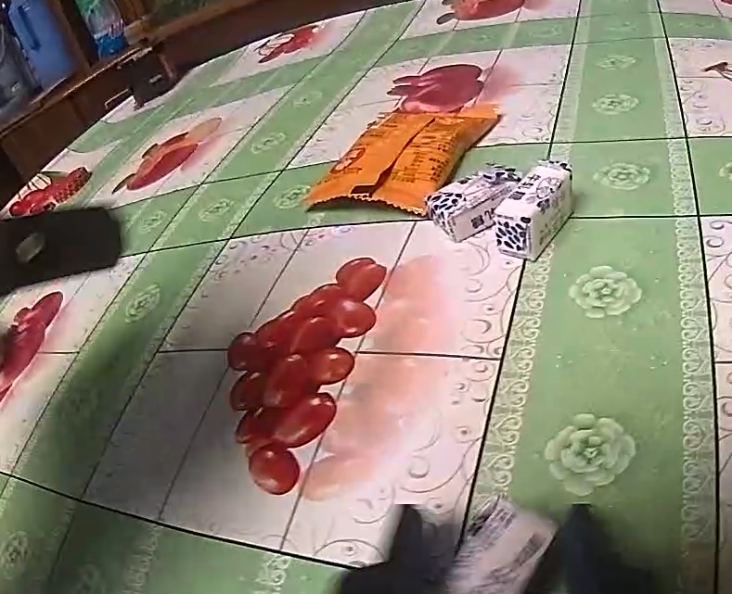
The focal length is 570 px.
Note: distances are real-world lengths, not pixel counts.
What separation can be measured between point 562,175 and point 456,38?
0.830 feet

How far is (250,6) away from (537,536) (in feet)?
4.40

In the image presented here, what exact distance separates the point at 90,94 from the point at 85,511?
148.1 centimetres

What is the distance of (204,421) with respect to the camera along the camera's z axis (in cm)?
18.4

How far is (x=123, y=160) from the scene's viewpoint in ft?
1.46

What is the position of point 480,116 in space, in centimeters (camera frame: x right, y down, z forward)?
(5.2, -9.0, 26.8)

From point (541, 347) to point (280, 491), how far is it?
8.5 centimetres

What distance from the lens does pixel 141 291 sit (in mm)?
265

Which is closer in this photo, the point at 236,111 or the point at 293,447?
the point at 293,447

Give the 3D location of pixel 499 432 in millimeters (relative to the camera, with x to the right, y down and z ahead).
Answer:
(34, 35, 143)

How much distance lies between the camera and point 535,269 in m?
0.18

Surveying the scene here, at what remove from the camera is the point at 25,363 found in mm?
269

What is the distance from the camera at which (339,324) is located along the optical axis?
0.19m

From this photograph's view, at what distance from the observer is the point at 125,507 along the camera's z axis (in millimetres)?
170

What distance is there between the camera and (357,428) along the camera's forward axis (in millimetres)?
159

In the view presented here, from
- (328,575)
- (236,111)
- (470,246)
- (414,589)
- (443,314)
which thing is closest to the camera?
(414,589)

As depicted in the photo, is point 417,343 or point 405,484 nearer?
point 405,484

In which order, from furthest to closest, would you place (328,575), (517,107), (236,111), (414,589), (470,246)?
1. (236,111)
2. (517,107)
3. (470,246)
4. (328,575)
5. (414,589)

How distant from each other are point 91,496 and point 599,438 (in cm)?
17.0

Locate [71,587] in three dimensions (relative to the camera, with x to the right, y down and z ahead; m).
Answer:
(-0.104, 0.089, 0.155)

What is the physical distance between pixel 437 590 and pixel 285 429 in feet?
0.26

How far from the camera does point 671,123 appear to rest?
0.23 meters
